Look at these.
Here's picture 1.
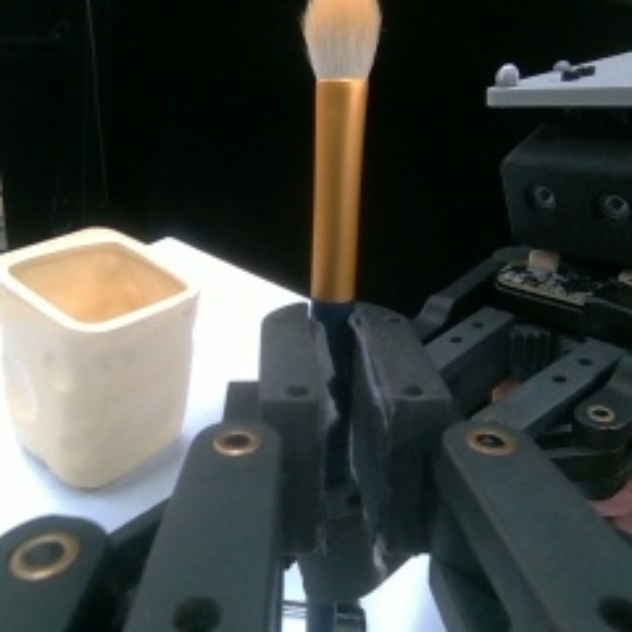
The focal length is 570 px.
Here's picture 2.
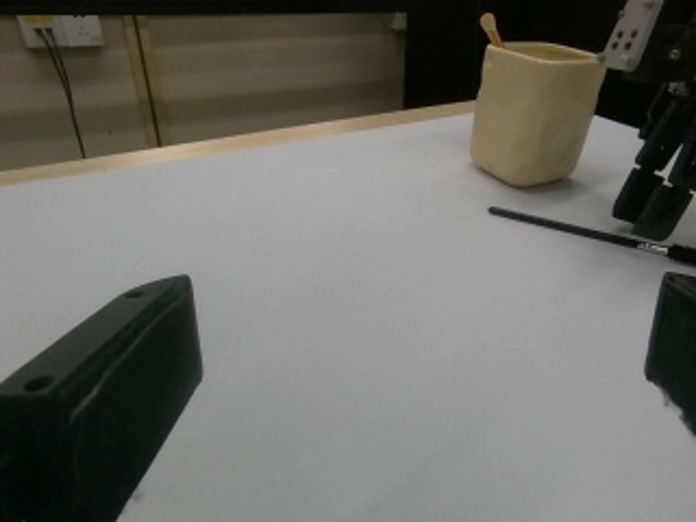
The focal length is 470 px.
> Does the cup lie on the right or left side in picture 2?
right
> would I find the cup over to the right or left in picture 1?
left
